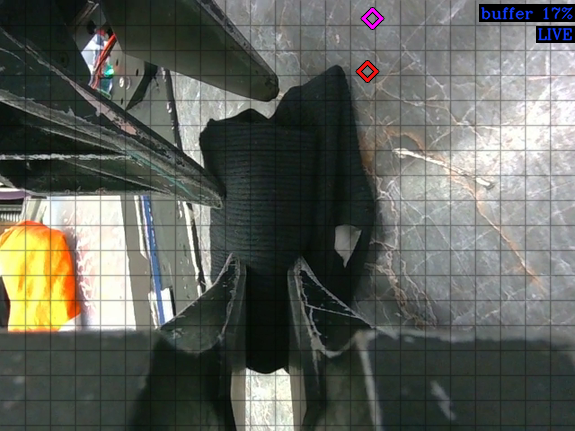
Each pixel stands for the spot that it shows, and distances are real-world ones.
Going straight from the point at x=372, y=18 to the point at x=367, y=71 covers 2 centimeters.
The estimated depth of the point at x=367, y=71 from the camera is 14 centimeters.
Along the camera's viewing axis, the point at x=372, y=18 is 14 centimeters out.
